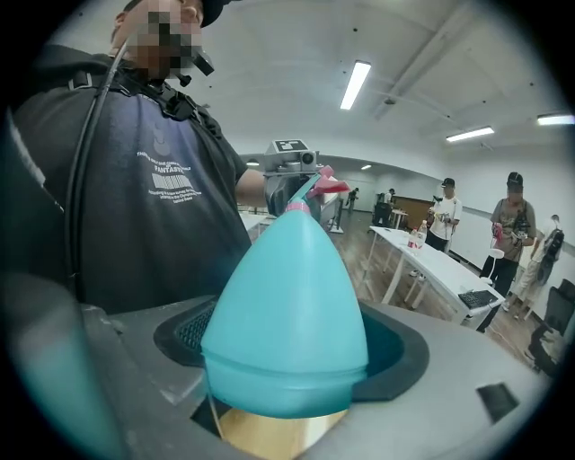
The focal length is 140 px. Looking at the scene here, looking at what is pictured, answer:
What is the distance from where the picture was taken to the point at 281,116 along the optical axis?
10.012 ft

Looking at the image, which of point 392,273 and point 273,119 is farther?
point 273,119

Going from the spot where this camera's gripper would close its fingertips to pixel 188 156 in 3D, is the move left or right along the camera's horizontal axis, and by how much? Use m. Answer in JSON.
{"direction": "left", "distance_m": 0.134}

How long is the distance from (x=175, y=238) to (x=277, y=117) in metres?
4.232

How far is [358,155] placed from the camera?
3.306m

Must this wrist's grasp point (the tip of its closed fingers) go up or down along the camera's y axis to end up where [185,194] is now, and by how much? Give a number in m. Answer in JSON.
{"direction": "up", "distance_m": 0.094}

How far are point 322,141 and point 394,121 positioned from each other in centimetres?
222.5

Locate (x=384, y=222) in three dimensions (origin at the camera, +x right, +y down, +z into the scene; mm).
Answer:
(3037, -197, 3629)

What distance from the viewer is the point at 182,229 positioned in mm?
128

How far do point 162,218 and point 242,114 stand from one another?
439.7cm

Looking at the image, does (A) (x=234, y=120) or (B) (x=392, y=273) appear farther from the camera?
(A) (x=234, y=120)

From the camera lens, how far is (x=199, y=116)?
0.641 feet

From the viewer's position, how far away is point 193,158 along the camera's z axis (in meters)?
0.167

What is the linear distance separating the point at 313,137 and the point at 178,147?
4069 mm

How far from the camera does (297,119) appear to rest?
3.066 metres

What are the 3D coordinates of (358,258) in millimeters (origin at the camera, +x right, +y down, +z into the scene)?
(1511, 620, 2622)

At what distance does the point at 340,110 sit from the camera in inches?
109.33

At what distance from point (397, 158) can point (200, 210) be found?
4.901m

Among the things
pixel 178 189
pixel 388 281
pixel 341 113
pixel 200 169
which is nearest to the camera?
pixel 178 189

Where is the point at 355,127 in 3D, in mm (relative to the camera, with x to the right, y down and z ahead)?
(1886, -2765, 2948)

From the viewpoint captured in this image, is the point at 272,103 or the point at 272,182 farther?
the point at 272,103

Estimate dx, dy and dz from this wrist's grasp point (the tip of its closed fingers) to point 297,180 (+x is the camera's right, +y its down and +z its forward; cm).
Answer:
(2.7, -13.6, 11.7)

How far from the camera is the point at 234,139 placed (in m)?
3.472

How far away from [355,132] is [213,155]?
4.286 metres

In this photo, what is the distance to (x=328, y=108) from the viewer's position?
278.9cm

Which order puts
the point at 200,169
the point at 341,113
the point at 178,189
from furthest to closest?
the point at 341,113
the point at 200,169
the point at 178,189

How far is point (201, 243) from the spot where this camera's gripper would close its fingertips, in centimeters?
11.2
